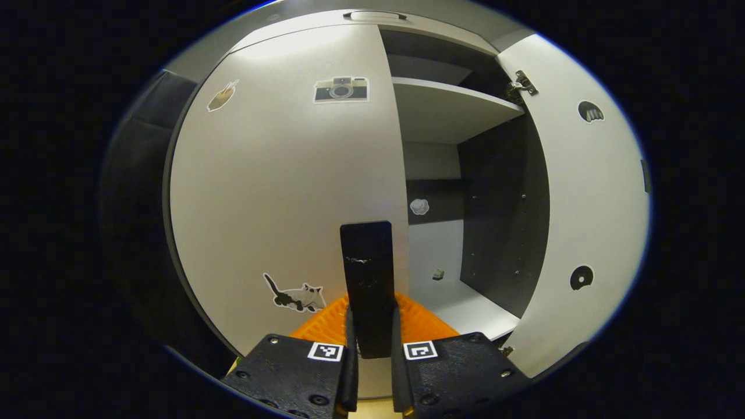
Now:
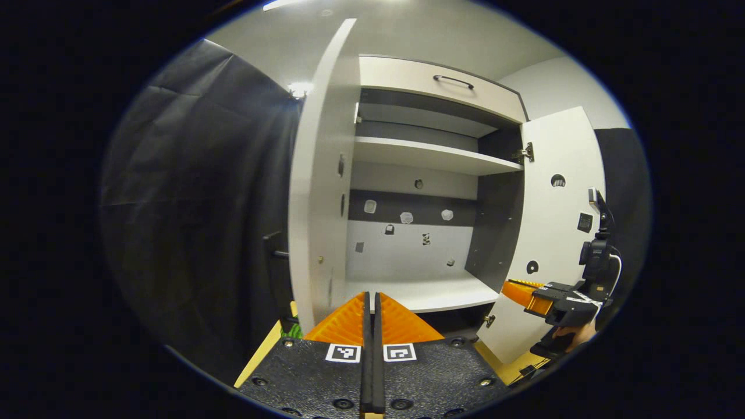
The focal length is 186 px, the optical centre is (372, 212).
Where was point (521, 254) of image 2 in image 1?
[554, 256]
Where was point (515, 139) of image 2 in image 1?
[497, 79]
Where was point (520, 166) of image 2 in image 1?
[520, 106]
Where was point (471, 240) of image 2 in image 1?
[463, 239]
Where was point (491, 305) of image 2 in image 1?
[506, 337]
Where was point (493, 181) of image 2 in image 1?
[482, 145]
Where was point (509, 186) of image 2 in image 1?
[509, 146]
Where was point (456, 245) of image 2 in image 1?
[441, 248]
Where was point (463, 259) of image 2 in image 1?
[456, 268]
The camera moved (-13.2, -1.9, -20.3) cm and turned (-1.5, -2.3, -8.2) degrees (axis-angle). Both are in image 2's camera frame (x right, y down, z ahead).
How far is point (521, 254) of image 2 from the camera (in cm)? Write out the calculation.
Match in image 1: (554, 256)
Lens distortion: too large to triangulate
Depth: about 34.7 cm
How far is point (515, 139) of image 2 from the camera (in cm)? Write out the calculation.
Match in image 1: (497, 79)
Lens distortion: too large to triangulate
Depth: about 37.0 cm
